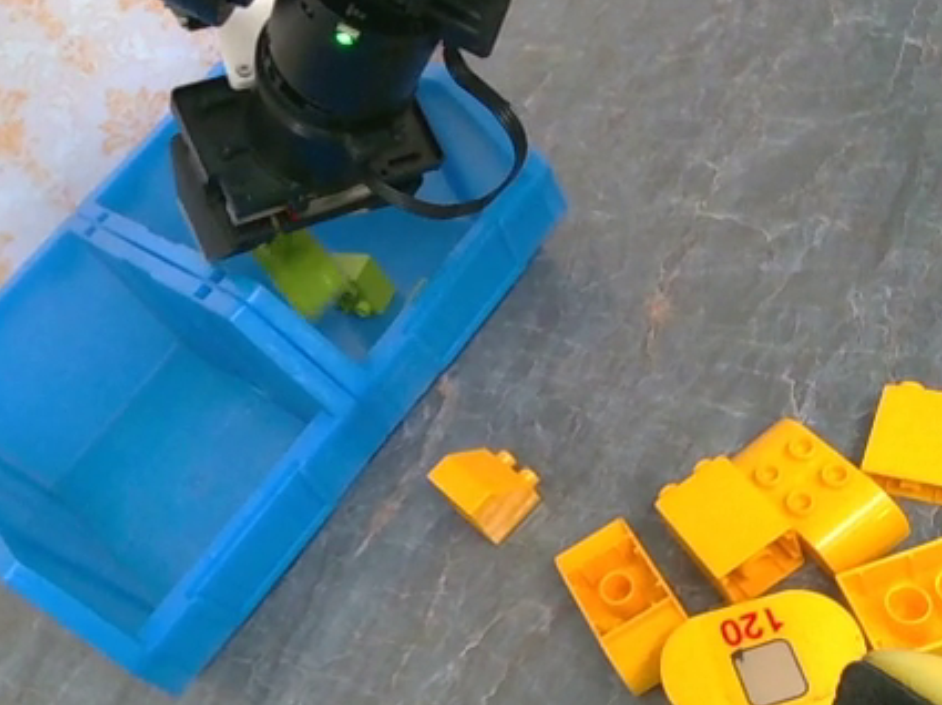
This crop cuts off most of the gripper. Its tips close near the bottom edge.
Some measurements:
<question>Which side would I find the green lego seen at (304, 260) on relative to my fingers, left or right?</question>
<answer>Left</answer>
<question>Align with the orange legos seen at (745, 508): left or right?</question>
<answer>Right</answer>
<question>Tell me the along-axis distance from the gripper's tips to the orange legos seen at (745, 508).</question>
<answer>7.4 inches</answer>
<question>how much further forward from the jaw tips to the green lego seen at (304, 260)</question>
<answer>14.4 inches</answer>
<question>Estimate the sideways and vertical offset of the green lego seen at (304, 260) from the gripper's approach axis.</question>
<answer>2.3 inches left, 3.0 inches down</answer>
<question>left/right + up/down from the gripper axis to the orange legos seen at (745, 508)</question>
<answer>4.6 inches right, 4.2 inches down</answer>
